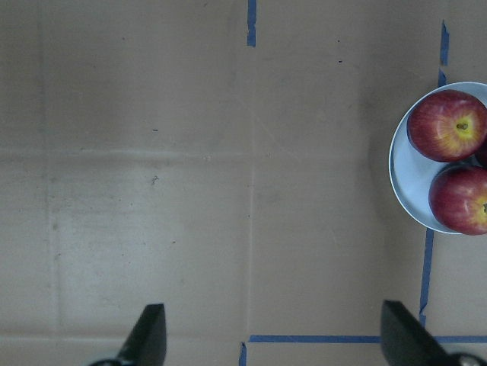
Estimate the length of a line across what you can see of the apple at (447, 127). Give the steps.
Real size ≈ 7.9 cm
Endpoints: (447, 89), (447, 162)
Apparent size = 162 − 89 = 73 px
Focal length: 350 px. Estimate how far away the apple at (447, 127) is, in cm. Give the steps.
Distance from the camera = focal length × real size / apparent size = 350 × 7.9 / 73 = 37.9 cm
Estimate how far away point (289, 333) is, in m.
0.46
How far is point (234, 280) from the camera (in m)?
0.45
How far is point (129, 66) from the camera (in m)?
0.42
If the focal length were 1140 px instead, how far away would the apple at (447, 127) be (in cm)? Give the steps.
Distance from the camera = focal length × real size / apparent size = 1140 × 7.9 / 73 = 123.4 cm
